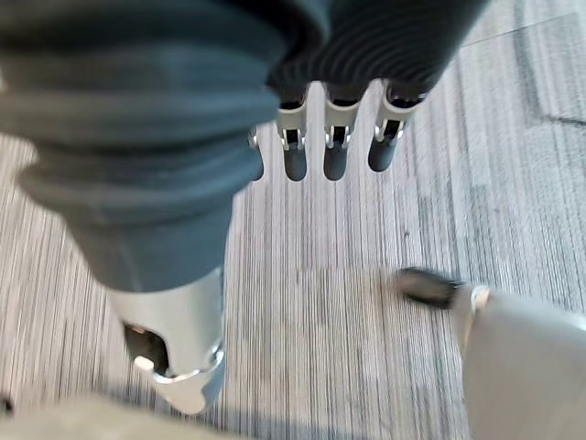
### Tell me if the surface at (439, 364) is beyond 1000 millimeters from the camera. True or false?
false

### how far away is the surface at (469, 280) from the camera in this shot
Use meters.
around 0.534 meters

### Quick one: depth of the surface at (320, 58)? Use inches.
around 2.8 inches

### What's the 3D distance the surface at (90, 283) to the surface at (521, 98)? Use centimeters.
around 135.5 centimeters

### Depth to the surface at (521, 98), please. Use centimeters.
around 53.4 centimeters

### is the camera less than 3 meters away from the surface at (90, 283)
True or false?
true

